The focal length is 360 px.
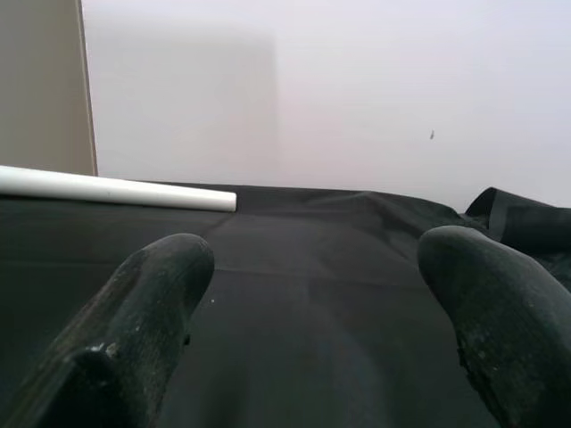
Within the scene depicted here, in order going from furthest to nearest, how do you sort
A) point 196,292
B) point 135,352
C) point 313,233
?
point 313,233 → point 196,292 → point 135,352

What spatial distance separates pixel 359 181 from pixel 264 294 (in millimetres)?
356

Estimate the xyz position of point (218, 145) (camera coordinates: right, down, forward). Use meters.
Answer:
(-0.107, -0.100, 0.572)

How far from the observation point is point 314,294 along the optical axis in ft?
0.908

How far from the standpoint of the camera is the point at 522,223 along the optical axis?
433mm

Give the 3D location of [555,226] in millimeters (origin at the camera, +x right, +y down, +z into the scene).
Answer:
(311, 20, 415)

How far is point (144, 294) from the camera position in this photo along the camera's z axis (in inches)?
2.60

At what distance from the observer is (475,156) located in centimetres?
56.7

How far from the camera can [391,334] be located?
0.765ft

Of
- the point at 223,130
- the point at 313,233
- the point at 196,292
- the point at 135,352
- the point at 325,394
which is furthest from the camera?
the point at 223,130

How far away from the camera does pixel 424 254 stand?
0.325ft

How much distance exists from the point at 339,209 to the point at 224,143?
8.45 inches

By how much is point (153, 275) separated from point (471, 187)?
0.604 m

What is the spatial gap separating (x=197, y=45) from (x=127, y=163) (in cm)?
21.4

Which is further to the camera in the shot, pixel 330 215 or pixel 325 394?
pixel 330 215

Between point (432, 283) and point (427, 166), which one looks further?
point (427, 166)

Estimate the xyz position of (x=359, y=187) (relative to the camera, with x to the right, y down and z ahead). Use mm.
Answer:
(120, -35, 582)

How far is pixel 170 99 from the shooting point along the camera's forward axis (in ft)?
1.825

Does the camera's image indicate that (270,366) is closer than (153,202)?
Yes

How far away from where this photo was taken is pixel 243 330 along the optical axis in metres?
0.224

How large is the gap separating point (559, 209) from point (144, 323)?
50.8 cm

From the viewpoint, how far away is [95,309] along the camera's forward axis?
6.2 cm

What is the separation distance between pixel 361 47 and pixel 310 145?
162 millimetres
